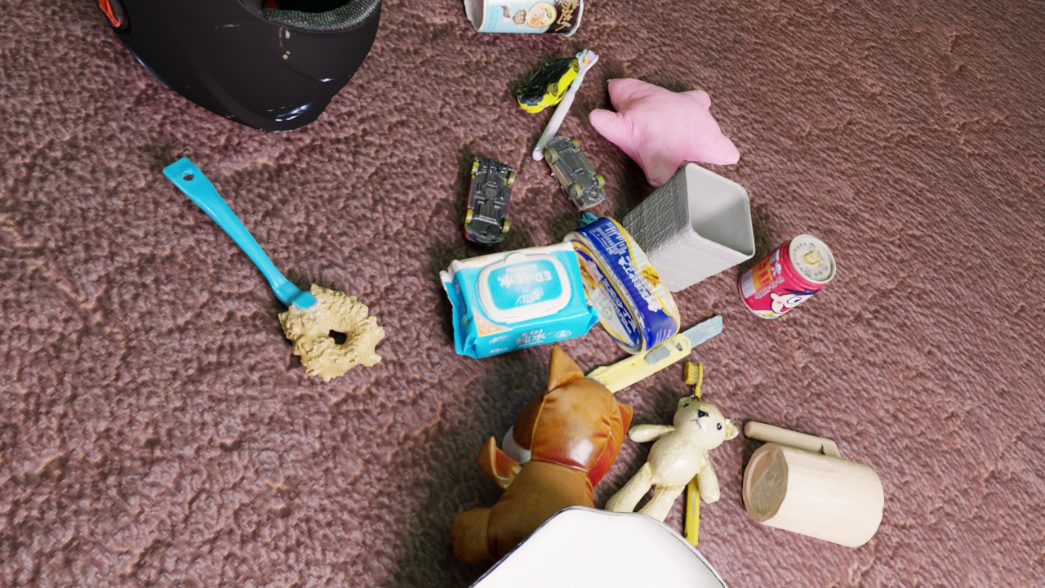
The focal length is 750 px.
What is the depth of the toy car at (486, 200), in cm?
78.9
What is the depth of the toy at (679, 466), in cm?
70.9
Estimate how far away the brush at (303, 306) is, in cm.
66.6
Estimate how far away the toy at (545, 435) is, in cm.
64.5
